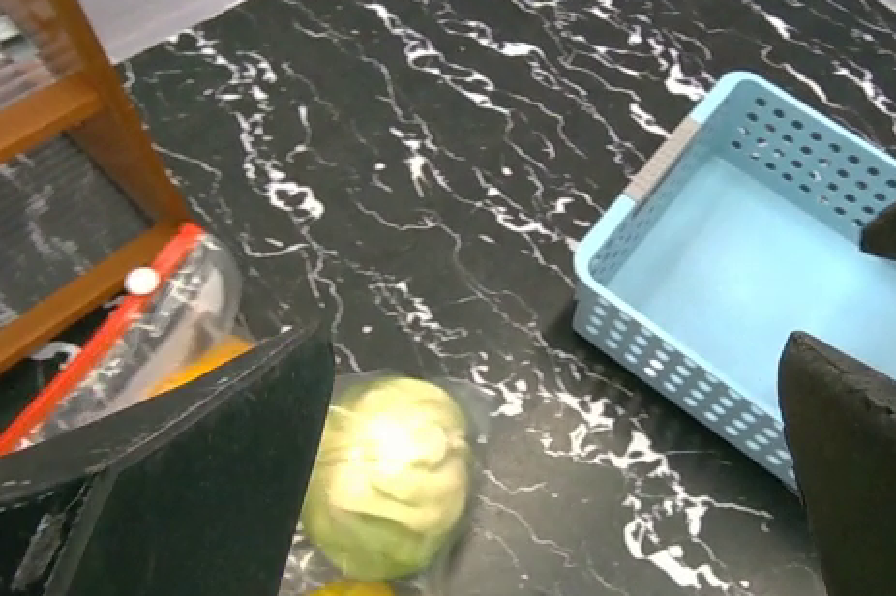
viewer distance to the light-blue basket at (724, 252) (m) ... 0.542
the light-blue basket L-R distance from jaws (m) ... 0.118 to the right
